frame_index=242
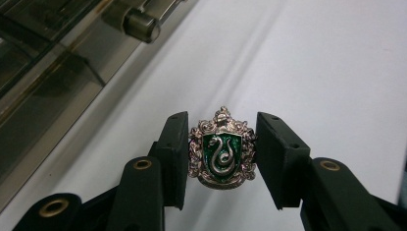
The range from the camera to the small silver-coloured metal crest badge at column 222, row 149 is 87 mm.
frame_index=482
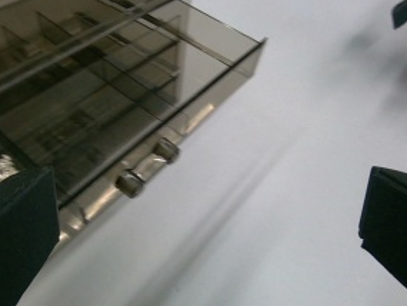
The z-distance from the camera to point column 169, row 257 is 209 mm.
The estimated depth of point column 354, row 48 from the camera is 397 mm.
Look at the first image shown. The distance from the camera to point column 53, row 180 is 142 mm.
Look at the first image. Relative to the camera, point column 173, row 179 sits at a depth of 73 mm.
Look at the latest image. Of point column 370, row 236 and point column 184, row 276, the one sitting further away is point column 184, row 276.
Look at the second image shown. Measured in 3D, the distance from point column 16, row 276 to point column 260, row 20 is 411 mm.
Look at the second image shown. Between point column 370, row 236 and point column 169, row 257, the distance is 149 mm.
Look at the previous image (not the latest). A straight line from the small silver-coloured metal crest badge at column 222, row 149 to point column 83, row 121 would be 119 mm long.
